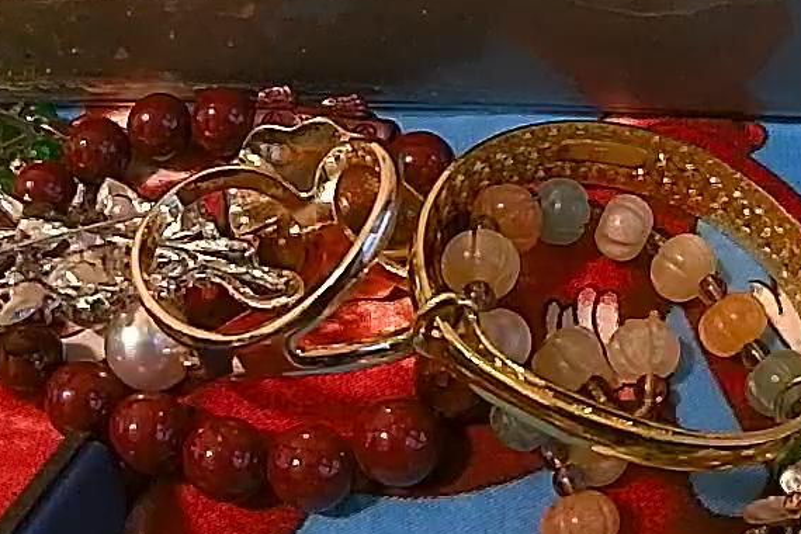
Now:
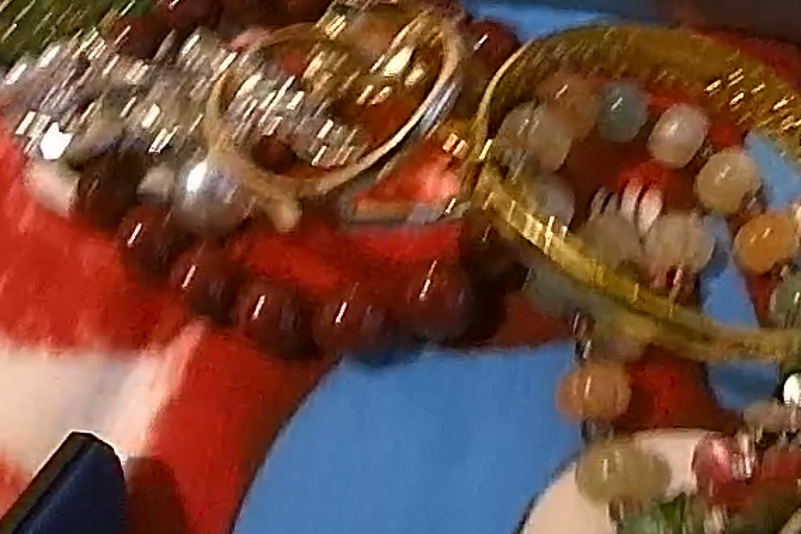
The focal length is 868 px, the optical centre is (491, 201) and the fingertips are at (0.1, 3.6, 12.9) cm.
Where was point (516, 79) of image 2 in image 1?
[451, 196]
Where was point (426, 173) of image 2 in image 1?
[370, 305]
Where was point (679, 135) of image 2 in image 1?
[626, 227]
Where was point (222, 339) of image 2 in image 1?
[178, 499]
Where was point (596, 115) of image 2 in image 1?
[539, 224]
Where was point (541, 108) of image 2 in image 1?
[482, 233]
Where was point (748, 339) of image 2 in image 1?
[732, 444]
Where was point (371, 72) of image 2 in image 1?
[298, 206]
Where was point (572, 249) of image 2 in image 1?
[536, 387]
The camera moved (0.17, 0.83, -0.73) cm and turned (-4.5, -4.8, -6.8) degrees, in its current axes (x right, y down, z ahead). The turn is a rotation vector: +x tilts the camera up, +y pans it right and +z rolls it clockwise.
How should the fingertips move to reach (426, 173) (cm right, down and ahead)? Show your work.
Match in image 1: (370, 305)
Lens distortion: small
Without the rotation = (370, 305) rotated by (4.5, 4.8, 6.8) degrees = (437, 225)
Shift in y = 225 - 173 = 52 px
Pixels from centre = 225 - 201 = 24 px
Depth = (focal length * move down - pixels from centre * move ahead) / shift = (868 * 0.83 - 24 * (-0.73)) / 52 = (720.44 - (-17.52)) / 52 = 737.96 / 52 = 14.2 cm
Right of the camera = (x - centre x) * depth / focal length = (426 - 491) * 14.2 / 868 = -1.1 cm
Down from the camera = (y - centre y) * depth / focal length = (173 - 201) * 14.2 / 868 = -0.5 cm
From the fingertips = (right, down, depth) - fingertips = (-1.1, -0.5, 14.2) - (0.1, 3.6, 12.9) = (-1.2, -4.1, 1.3) cm
Is that point where the fingertips would close? no
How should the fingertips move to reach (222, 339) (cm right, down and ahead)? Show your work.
Match in image 1: (178, 499)
Lens distortion: too large to triangulate
Depth by eye ≈ 12.3 cm
Right of the camera ≈ -4.0 cm
Down from the camera ≈ 2.0 cm
From the fingertips = (right, down, depth) - fingertips = (-4.0, 2.0, 12.3) - (0.1, 3.6, 12.9) = (-4.1, -1.6, -0.6) cm
Is that point where the fingertips would close? maybe
